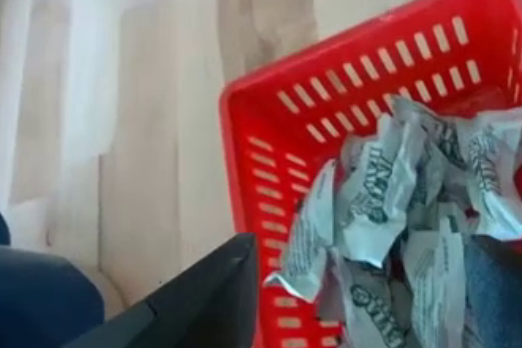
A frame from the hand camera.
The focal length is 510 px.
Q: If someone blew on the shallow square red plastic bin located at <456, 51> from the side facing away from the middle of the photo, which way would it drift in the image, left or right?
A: left
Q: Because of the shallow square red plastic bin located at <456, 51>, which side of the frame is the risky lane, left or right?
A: right
